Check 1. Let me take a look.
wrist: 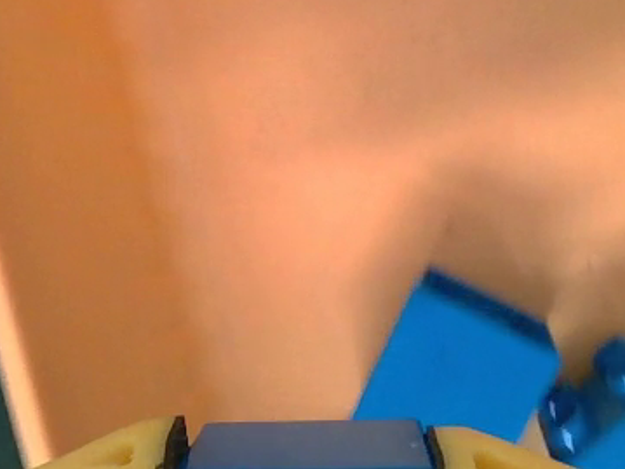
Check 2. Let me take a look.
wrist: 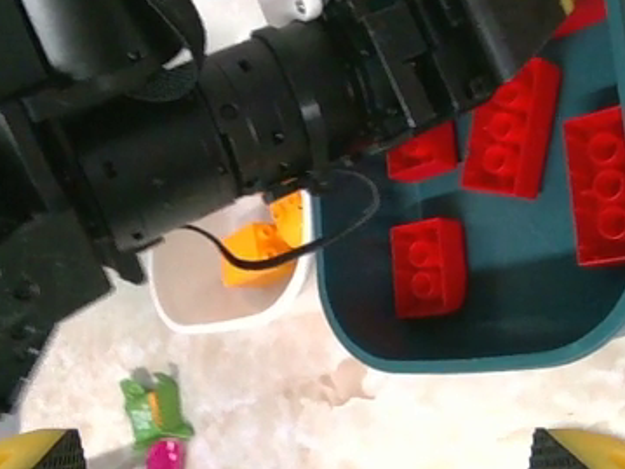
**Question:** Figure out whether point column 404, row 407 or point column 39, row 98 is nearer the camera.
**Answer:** point column 39, row 98

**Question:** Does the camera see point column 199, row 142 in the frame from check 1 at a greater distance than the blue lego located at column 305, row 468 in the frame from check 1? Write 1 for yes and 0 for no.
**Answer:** 1

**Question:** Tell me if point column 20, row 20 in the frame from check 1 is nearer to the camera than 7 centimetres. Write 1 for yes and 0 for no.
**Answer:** 0

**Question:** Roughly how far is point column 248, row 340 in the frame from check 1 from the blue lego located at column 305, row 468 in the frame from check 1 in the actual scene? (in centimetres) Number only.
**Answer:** 11.1

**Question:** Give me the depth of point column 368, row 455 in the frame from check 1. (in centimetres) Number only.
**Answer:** 7.5

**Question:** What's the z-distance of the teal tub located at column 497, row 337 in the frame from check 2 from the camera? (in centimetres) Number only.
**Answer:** 33.5

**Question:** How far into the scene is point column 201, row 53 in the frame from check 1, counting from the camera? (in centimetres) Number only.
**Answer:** 17.7

